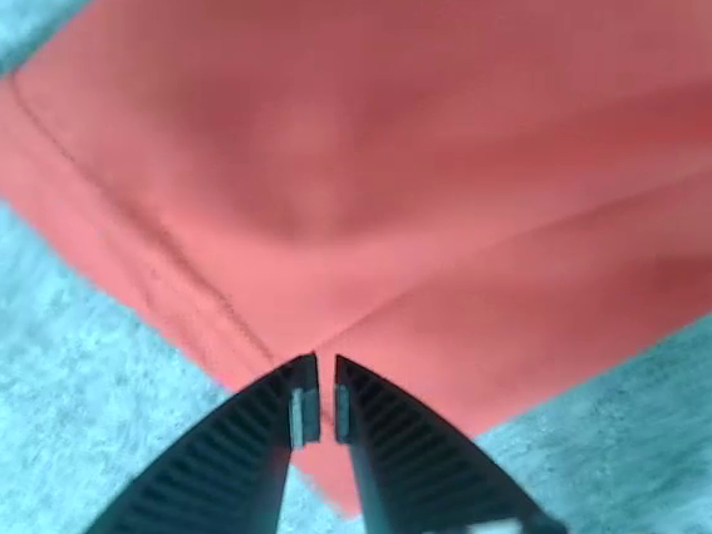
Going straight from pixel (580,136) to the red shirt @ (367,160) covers 0.05 metres.
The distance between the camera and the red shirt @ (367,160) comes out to 0.14 metres.
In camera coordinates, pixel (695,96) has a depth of 0.14 metres.
